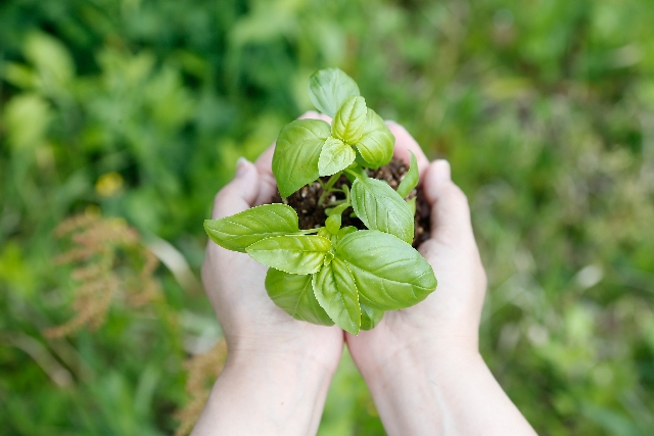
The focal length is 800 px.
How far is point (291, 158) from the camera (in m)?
0.440
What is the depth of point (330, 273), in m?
0.429
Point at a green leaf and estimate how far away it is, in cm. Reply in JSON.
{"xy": [386, 270], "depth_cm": 42.0}
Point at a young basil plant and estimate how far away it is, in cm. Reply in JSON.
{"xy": [333, 248], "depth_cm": 43.9}
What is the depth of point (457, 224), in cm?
52.6
